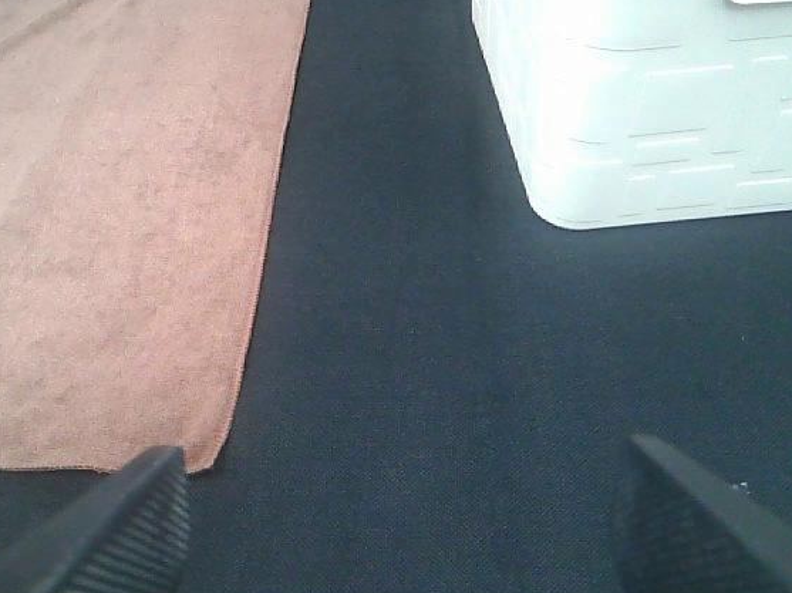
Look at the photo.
Should the hand be moved left or right to match up with the white bin near (656,105)?
Answer:
right
What is the forward (approach-axis) distance from the jaw tips to the white bin near (656,105)?
Answer:
9.8 in
